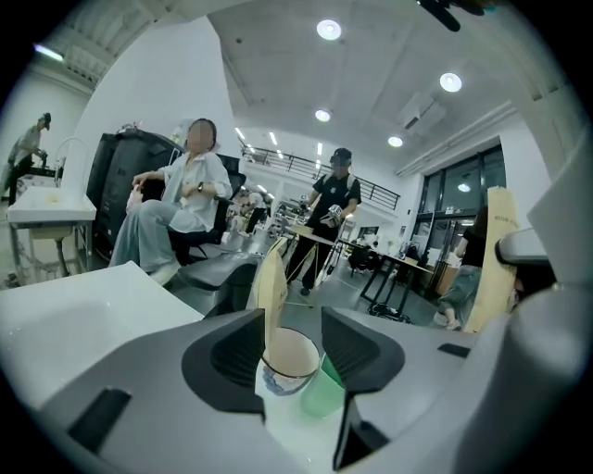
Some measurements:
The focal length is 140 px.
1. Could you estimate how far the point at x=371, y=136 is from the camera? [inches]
176.2 in.
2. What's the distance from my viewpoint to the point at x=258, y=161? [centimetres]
Looks like 628.9 cm.
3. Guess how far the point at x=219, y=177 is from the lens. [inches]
33.4 in or so.
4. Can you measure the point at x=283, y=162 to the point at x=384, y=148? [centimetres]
My estimate is 451.0 cm.
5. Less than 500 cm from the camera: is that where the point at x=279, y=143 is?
no
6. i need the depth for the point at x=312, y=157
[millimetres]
Depth: 6249 mm.
